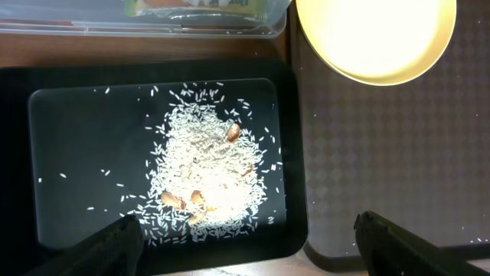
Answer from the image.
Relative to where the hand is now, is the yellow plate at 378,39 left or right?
right
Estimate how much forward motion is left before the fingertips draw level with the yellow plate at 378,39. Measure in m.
0.233
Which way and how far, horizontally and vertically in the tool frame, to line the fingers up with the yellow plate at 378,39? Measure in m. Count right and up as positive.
0.151, 0.050
